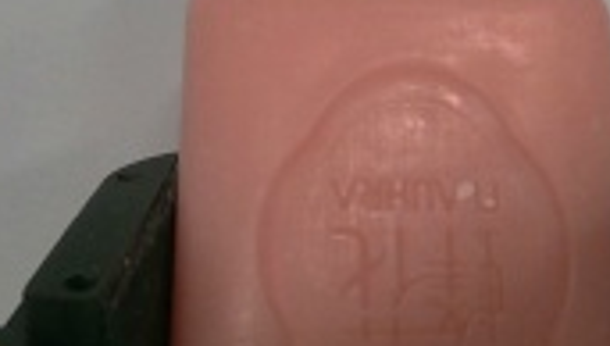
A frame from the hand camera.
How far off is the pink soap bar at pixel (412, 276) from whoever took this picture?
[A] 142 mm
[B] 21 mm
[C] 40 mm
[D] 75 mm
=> D
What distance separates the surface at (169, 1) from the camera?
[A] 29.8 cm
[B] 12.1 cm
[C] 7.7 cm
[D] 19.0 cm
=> B
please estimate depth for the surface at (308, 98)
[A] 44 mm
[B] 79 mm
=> B
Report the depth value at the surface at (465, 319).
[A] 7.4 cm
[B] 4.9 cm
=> A
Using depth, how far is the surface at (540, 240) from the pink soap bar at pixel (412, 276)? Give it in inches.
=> 0.5 in.
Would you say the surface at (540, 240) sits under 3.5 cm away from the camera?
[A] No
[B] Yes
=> A
